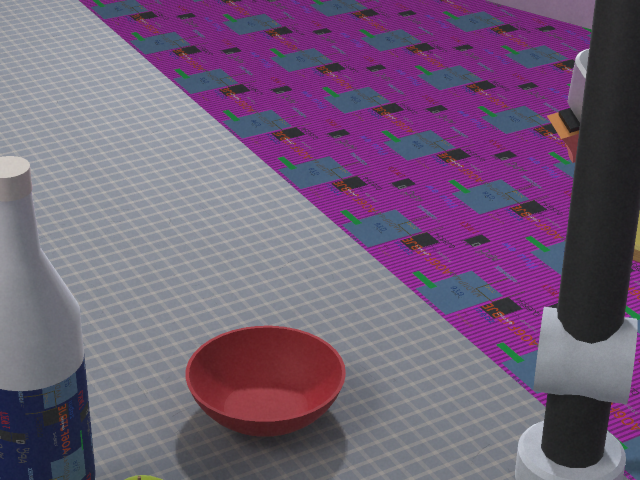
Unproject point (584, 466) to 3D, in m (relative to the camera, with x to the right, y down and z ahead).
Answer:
(0.200, 0.172, 1.038)

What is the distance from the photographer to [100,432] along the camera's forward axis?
44.19 inches

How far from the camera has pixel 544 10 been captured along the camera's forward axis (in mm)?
3944

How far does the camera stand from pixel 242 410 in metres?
1.143

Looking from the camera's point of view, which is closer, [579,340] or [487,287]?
[579,340]

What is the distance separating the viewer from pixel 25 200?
882mm

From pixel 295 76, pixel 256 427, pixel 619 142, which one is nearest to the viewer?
pixel 619 142

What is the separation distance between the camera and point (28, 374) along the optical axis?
0.918 m

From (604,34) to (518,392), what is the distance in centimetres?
37.6

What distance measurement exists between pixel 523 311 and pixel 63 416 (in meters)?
1.793

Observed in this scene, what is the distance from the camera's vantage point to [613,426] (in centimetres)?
234.8

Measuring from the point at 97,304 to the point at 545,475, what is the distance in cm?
46.9

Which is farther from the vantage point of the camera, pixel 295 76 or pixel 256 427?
pixel 295 76

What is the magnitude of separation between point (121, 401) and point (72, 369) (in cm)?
22.4

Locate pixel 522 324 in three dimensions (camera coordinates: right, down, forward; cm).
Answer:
(38.6, 16.1, 260.9)

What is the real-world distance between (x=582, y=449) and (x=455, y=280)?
1713 mm

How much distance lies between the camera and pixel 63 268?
1337 mm

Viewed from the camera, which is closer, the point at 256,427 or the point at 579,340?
the point at 579,340

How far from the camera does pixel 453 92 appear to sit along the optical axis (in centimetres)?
350.1

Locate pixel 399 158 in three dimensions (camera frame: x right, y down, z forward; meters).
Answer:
(0.185, -0.190, 3.186)

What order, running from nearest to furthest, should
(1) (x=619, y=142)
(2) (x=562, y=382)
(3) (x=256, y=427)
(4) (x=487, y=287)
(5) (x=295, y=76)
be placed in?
(1) (x=619, y=142) < (2) (x=562, y=382) < (3) (x=256, y=427) < (4) (x=487, y=287) < (5) (x=295, y=76)

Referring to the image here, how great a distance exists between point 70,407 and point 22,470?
0.192 ft

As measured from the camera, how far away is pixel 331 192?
304.3cm
